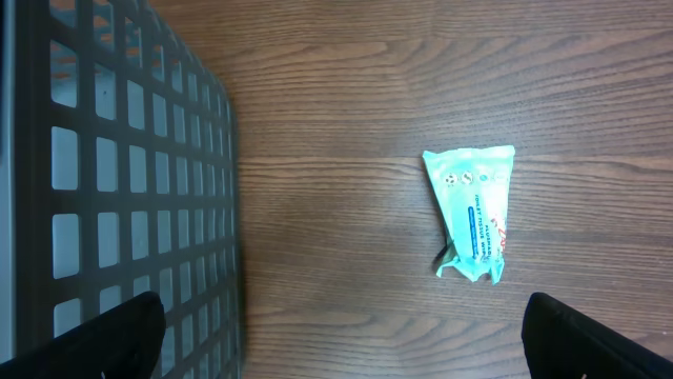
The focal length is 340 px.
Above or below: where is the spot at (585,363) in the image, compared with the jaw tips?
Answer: Below
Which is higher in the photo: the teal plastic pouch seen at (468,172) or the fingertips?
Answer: The teal plastic pouch seen at (468,172)
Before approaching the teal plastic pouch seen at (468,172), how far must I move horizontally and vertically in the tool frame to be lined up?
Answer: Right: 12.5 centimetres; down: 5.5 centimetres
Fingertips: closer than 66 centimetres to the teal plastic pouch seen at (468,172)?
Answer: Yes
